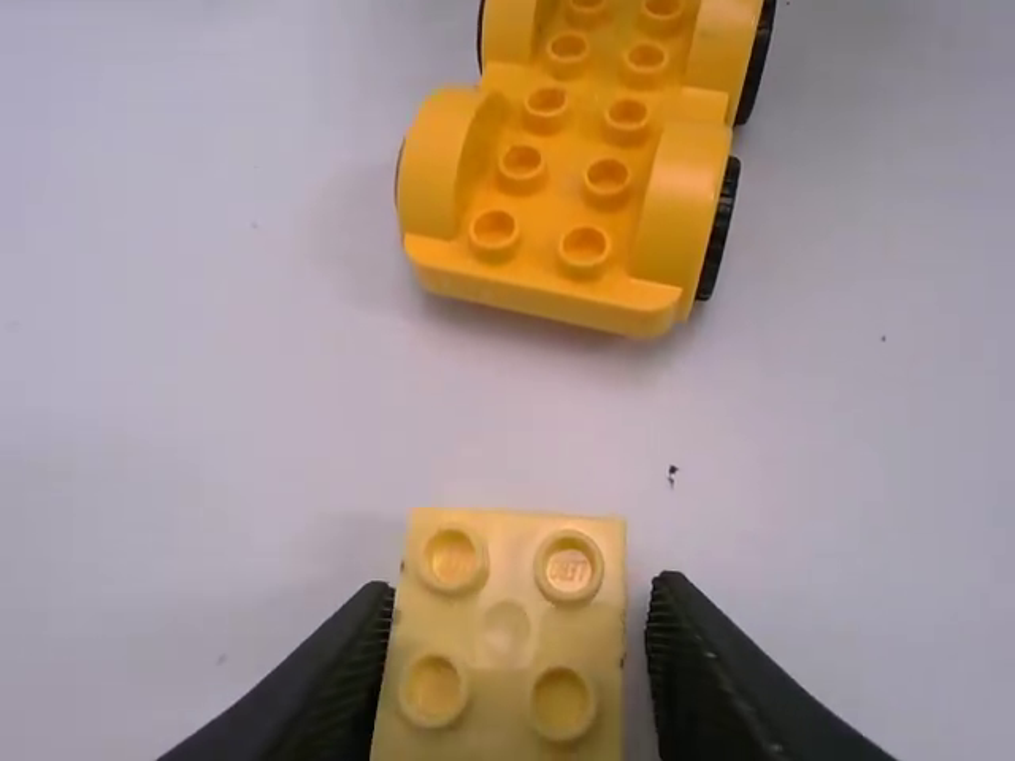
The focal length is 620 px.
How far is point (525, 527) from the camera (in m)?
0.089
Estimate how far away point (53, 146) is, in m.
0.161
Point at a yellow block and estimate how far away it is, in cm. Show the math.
Pixel: (505, 650)
Edge pixels: (391, 634), (623, 639)
Apparent span = √((623 − 391)² + (639 − 634)²) = 232 px
Actual span ≈ 3.1 cm
Depth = focal length × actual span / apparent span = 620 × 3.1 / 232 = 8.3 cm
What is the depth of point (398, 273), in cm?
13.4
